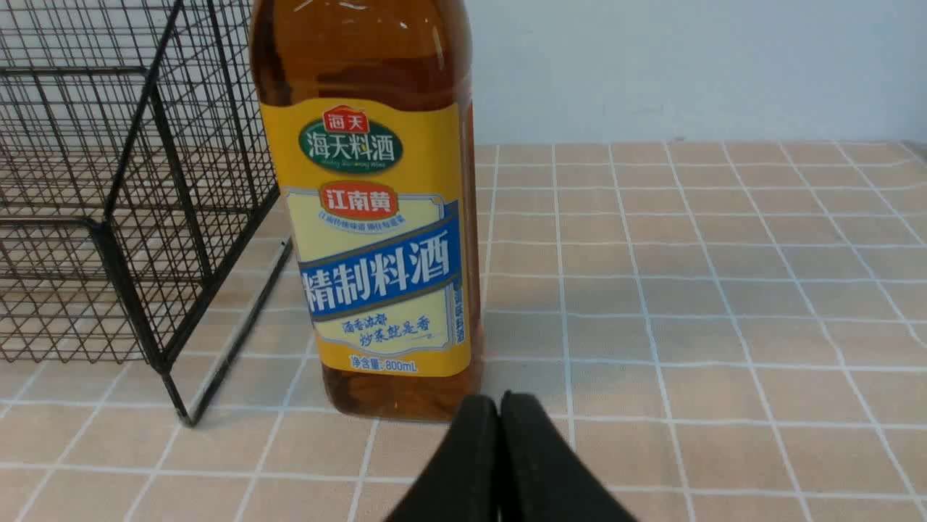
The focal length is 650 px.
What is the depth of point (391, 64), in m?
0.22
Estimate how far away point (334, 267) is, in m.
0.28
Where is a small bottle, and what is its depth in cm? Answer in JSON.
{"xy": [358, 60], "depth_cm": 22.5}
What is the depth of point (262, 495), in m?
0.30
